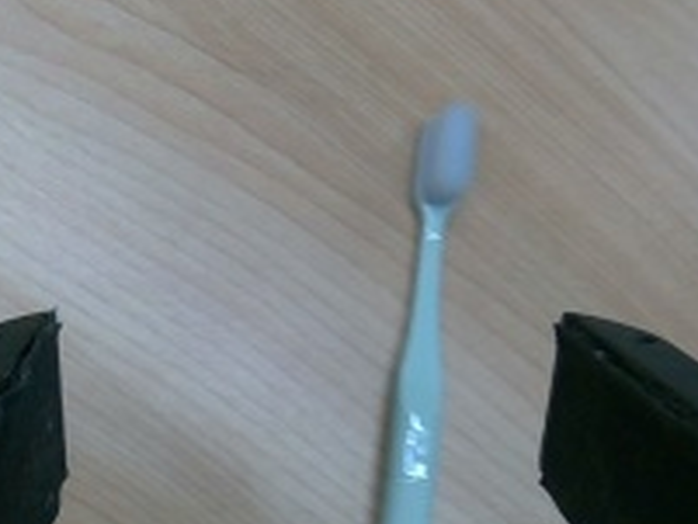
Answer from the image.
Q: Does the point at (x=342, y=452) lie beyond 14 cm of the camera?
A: yes
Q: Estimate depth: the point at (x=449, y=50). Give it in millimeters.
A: 234 mm
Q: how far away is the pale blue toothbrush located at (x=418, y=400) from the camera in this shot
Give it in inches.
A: 7.7 in
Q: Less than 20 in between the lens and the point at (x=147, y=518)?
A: yes
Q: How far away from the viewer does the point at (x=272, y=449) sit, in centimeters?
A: 18.4 cm
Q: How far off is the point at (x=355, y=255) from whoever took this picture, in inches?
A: 8.1 in
